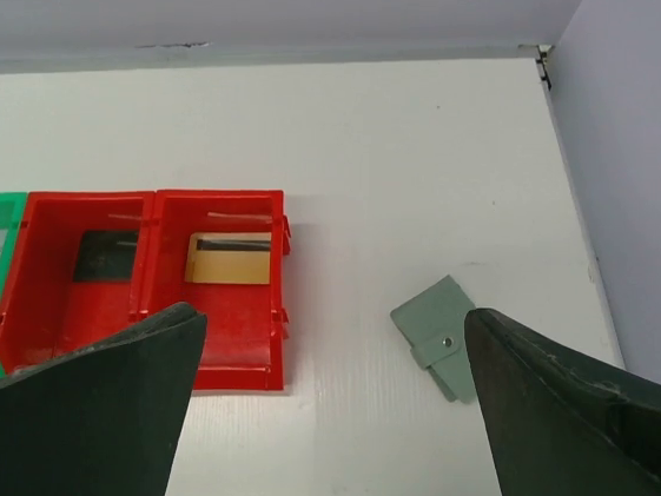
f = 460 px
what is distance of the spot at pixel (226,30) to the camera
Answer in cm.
58.9 centimetres

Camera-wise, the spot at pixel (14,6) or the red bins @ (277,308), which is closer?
the red bins @ (277,308)

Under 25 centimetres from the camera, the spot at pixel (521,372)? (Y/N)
Y

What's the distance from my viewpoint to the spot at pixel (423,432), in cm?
42.7 centimetres

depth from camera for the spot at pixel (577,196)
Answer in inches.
21.6 inches

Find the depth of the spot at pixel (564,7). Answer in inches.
22.1 inches

